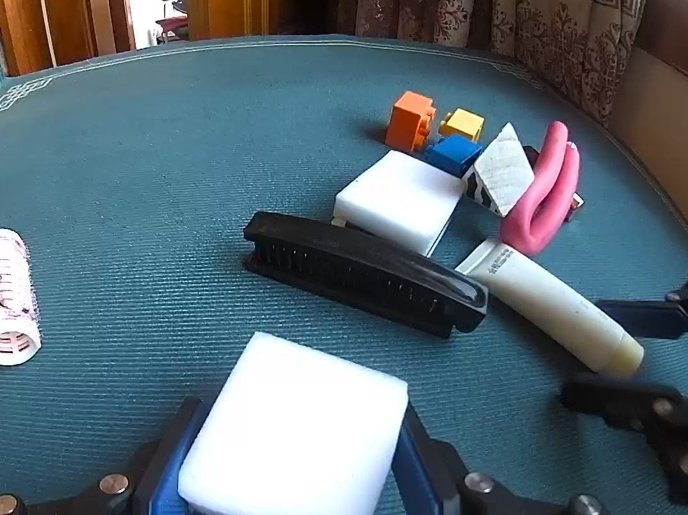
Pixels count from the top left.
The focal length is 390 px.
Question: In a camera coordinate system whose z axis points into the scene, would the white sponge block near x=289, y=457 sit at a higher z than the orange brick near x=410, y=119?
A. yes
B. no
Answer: B

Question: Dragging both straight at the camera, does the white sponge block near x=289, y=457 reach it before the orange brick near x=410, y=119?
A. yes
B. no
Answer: A

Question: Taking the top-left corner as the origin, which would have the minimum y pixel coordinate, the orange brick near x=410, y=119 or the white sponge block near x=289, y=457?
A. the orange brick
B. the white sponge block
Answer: A

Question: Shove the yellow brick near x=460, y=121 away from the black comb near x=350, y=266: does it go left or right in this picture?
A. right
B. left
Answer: A

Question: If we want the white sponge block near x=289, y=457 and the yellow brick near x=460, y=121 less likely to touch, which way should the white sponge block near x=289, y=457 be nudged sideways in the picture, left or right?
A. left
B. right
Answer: A

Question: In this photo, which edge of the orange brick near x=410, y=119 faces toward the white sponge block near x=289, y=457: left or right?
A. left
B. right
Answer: A

